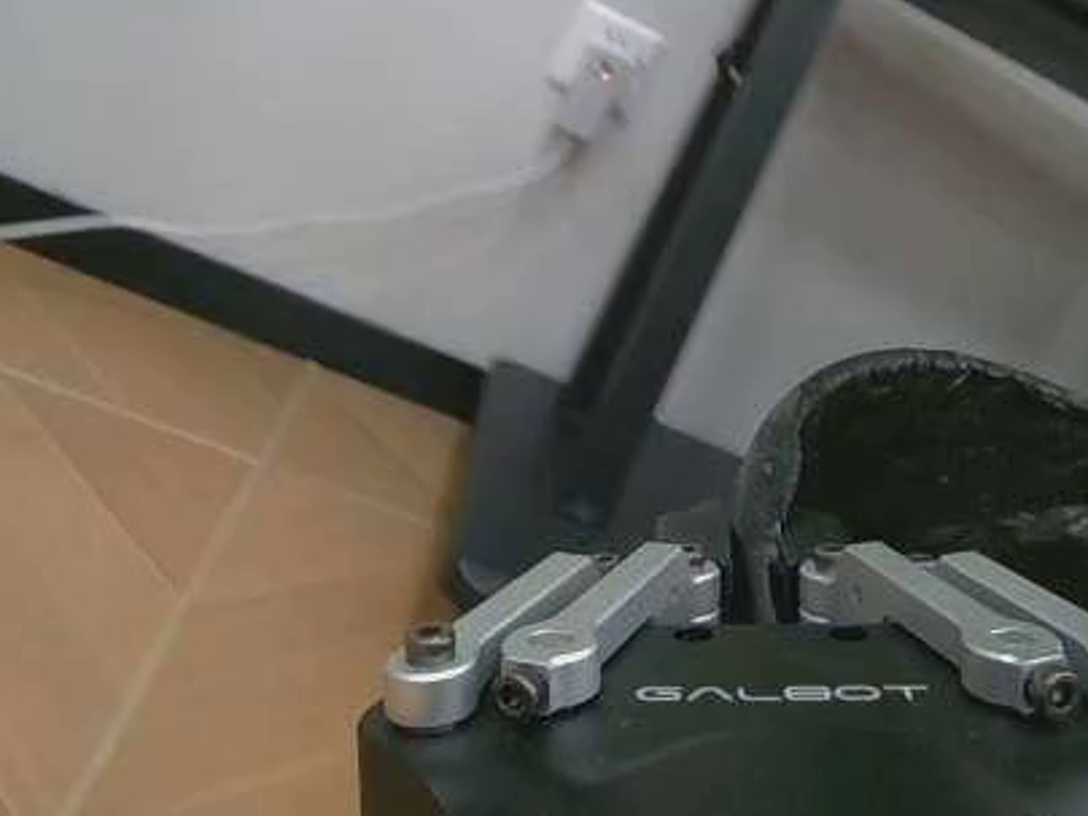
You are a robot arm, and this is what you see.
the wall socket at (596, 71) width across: 8.7cm
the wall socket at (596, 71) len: 12.5cm
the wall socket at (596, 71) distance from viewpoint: 99.2cm
